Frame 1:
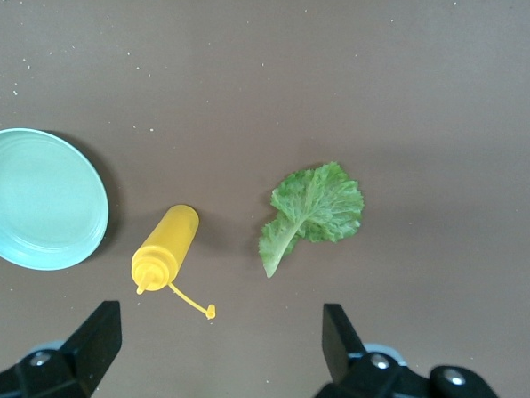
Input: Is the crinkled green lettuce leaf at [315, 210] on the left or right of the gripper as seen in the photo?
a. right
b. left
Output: a.
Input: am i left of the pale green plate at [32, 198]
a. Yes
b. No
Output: b.
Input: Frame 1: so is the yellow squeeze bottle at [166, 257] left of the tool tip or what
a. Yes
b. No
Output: a.
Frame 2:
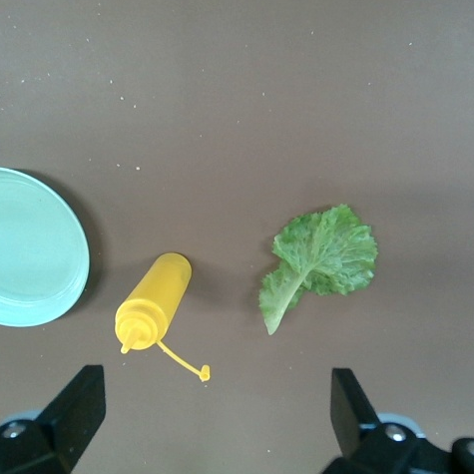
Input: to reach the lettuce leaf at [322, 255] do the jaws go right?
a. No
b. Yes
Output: b.
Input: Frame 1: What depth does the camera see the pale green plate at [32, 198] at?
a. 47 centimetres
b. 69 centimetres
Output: a.
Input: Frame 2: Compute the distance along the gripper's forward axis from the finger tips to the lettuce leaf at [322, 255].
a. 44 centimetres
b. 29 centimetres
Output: b.
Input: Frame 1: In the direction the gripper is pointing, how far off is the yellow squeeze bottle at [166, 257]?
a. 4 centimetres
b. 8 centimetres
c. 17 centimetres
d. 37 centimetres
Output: c.
